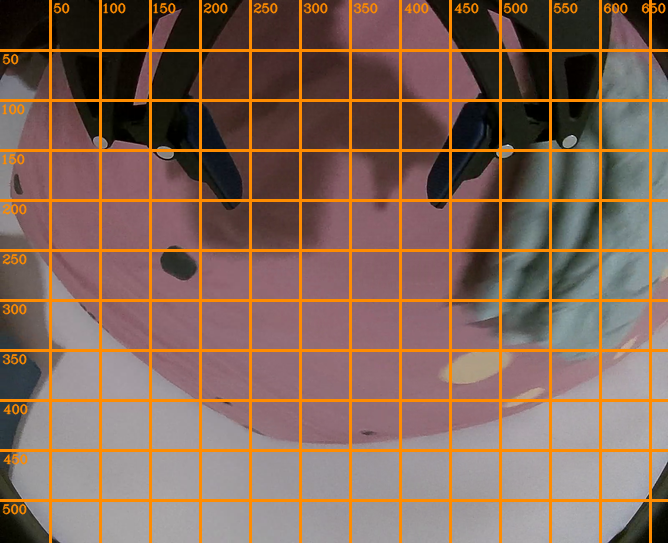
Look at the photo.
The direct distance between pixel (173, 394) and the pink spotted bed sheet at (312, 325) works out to 55.4 cm.
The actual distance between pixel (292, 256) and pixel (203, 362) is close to 29.0 cm.
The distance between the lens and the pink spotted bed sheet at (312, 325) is 26.8 cm.
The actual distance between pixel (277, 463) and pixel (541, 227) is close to 92.5 cm.
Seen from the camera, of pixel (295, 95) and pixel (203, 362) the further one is pixel (203, 362).
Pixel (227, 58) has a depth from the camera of 10.9 cm.
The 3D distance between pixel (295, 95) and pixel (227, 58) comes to 5.1 cm.
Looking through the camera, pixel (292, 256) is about 20.8 cm away.
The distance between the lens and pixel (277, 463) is 66.9 cm.
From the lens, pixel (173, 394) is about 53.3 cm away.
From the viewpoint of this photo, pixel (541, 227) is 13.6 cm away.
